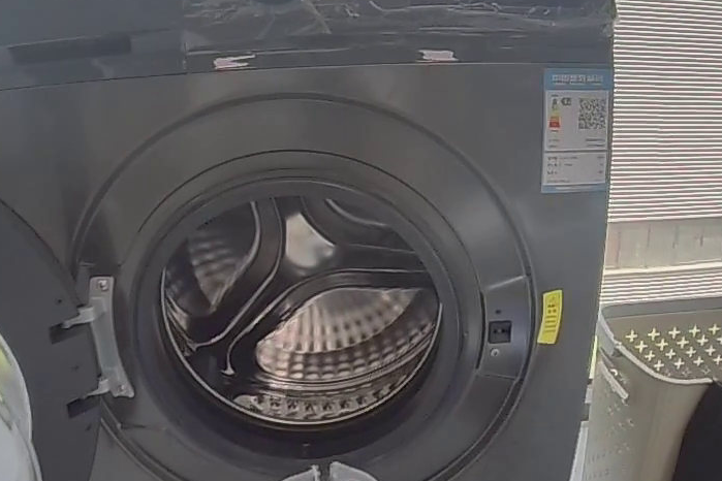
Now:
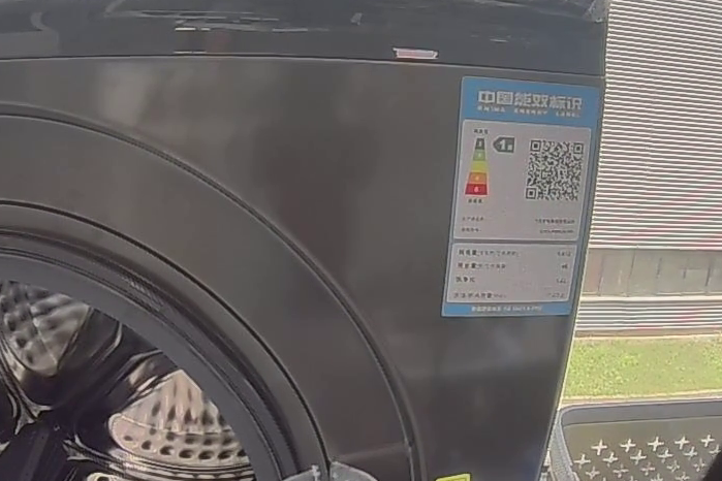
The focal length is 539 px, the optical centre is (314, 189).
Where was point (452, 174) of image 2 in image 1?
[542, 118]
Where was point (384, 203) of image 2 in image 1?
[510, 135]
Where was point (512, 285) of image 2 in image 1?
[577, 175]
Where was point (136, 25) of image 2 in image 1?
[383, 48]
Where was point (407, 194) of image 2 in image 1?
[521, 130]
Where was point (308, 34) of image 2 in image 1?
[470, 51]
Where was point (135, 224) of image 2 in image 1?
[380, 155]
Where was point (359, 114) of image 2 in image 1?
[496, 90]
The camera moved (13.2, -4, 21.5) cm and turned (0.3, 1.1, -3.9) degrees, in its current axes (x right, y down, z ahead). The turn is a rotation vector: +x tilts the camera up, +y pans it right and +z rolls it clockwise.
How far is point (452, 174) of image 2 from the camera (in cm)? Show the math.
Match in image 1: (542, 118)
Lens distortion: too large to triangulate
Depth: about 23.3 cm
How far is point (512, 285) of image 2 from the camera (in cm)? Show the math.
Match in image 1: (577, 175)
Lens distortion: too large to triangulate
Depth: about 24.3 cm
